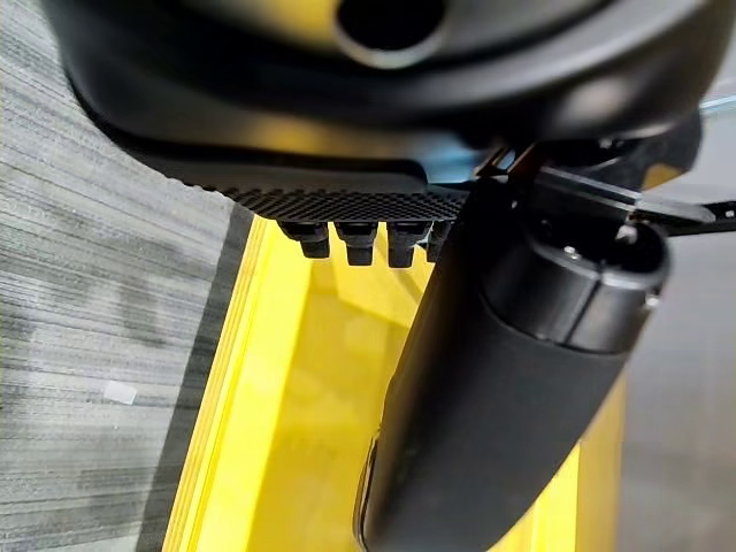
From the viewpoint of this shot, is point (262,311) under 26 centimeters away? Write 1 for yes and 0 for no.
0
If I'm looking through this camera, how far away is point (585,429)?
7.2 centimeters
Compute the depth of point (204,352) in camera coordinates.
60.2 centimeters
